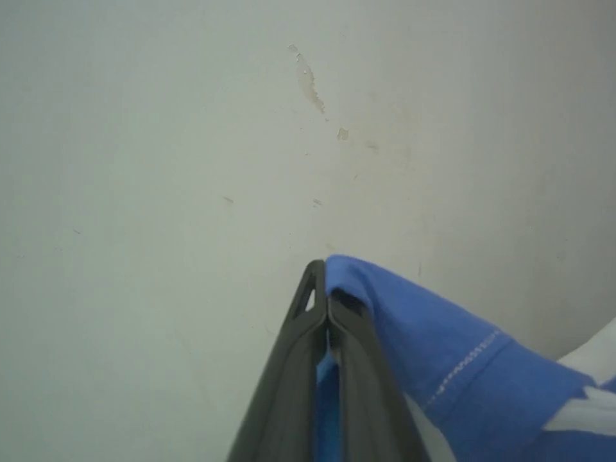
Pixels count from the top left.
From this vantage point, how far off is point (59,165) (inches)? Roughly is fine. Roughly 15 inches.
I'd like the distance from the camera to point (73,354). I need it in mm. It's about 467 millimeters away.
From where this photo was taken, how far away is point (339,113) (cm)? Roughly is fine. 41 centimeters from the camera.
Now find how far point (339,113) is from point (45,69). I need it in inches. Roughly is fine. approx 13 inches
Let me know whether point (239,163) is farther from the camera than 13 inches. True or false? True
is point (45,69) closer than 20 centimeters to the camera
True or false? False
